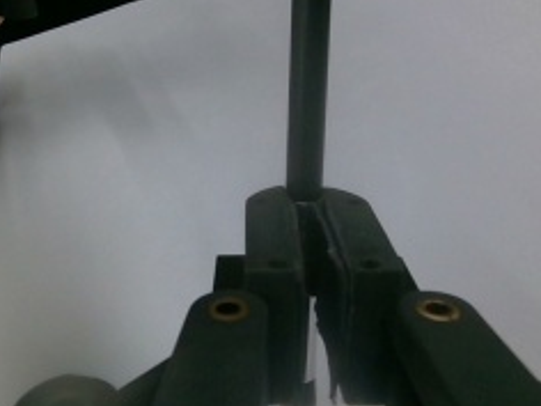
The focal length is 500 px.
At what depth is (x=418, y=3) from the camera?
38.5cm

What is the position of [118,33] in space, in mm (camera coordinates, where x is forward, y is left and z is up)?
(451, 140, 156)

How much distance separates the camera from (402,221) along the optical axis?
247 mm

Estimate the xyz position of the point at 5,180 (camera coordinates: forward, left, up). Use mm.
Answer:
(332, 180, 16)

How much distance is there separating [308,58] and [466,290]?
0.168 m

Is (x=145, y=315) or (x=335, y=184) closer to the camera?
(x=145, y=315)

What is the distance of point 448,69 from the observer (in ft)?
1.053

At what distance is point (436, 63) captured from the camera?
32.8 cm

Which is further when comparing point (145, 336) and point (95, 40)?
point (95, 40)

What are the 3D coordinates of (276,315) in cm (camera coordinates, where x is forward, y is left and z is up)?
(7.4, -0.1, -1.7)

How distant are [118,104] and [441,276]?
0.857 feet

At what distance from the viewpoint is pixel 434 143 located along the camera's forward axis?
0.279 m

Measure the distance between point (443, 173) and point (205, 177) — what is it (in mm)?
133

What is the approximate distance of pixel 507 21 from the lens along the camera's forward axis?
1.132 feet

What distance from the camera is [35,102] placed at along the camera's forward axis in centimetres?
39.6

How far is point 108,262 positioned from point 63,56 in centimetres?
26.4

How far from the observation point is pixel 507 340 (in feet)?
0.648

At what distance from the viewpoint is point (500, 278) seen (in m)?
0.216

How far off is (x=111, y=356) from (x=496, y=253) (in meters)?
0.180

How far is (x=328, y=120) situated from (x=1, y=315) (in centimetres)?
21.4

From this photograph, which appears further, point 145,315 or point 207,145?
point 207,145

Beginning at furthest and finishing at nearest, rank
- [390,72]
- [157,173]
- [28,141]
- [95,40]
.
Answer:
1. [95,40]
2. [28,141]
3. [390,72]
4. [157,173]

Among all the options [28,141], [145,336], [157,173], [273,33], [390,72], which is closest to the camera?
[145,336]
